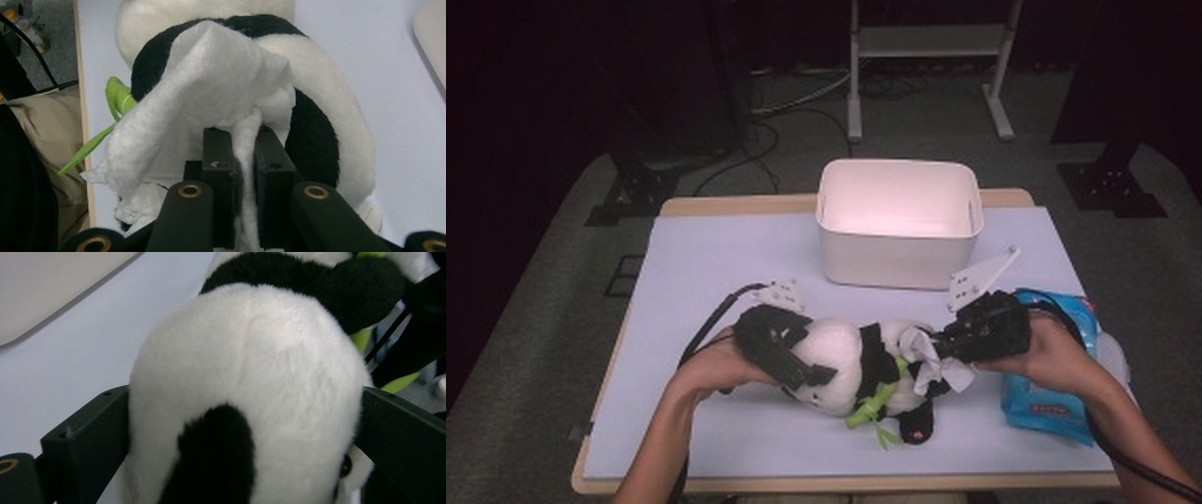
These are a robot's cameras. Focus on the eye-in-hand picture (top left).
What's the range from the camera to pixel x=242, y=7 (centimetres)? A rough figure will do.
16 centimetres
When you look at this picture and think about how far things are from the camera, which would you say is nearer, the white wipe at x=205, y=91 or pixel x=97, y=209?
The white wipe at x=205, y=91
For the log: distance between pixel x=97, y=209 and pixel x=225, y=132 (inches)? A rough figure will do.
7 inches
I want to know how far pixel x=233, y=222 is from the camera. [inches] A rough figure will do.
3 inches
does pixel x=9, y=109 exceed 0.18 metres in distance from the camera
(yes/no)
Yes
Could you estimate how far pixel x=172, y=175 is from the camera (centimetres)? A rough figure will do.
11 centimetres
